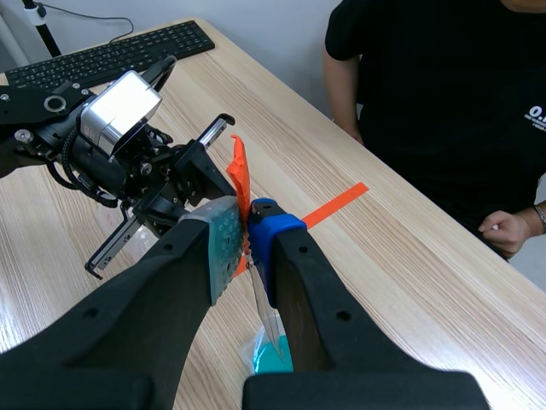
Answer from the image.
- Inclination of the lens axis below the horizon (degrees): 55°
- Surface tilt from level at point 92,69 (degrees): 2°
